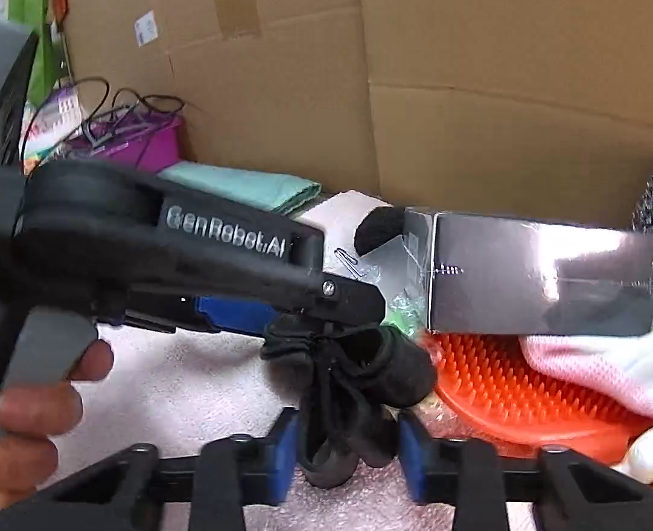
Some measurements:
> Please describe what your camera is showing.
A hand-held gripper is positioned over a pair of tiny black shoes, with assorted household items piled nearby in front of a cardboard wall.
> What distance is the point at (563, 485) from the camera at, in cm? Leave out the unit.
6.4
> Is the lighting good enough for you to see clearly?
Yes, the scene is bright enough to see clearly, though there is a strong glare on a shiny surface.
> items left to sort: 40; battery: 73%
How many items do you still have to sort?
I still have 40 items to sort.
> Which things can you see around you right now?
I can see a pair of small black shoes, a shiny box, an orange bumpy item, a folded teal cloth, a purple container, black cable and cardboard.
